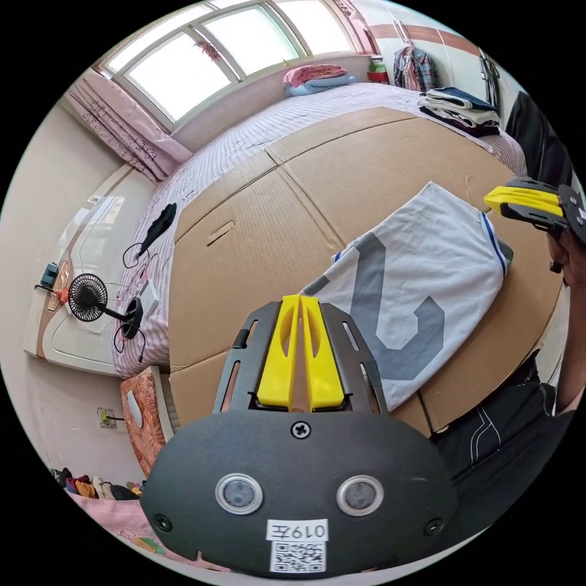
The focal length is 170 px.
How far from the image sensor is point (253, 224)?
1.340 feet

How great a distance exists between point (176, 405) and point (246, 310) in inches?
13.00

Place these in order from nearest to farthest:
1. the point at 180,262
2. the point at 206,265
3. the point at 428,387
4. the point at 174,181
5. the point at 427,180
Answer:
the point at 428,387 → the point at 427,180 → the point at 206,265 → the point at 180,262 → the point at 174,181

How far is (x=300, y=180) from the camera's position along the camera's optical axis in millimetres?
406

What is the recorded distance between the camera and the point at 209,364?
322 millimetres

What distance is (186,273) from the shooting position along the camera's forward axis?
0.47m

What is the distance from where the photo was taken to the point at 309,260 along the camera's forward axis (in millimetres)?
311

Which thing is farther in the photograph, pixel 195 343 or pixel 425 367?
pixel 195 343

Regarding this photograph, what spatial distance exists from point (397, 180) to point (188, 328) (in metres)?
0.61

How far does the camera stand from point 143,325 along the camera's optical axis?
49.0cm

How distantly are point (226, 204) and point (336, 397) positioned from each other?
0.63 m

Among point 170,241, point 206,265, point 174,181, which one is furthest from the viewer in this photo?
point 174,181

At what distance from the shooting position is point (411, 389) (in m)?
0.18

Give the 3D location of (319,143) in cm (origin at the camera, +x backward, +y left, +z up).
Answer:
(-45.2, -8.3, 53.7)

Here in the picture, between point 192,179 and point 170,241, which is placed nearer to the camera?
point 170,241

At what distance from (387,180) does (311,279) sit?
0.964ft

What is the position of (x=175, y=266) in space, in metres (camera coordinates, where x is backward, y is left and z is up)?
(-0.520, 0.430, 0.109)

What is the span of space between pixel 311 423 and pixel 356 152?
583 mm

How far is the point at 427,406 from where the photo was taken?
17.2cm

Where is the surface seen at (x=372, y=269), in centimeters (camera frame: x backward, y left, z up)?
(-23.5, -11.2, 4.0)

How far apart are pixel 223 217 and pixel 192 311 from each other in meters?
0.30

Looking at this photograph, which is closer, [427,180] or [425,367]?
[425,367]

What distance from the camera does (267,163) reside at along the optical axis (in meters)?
0.51
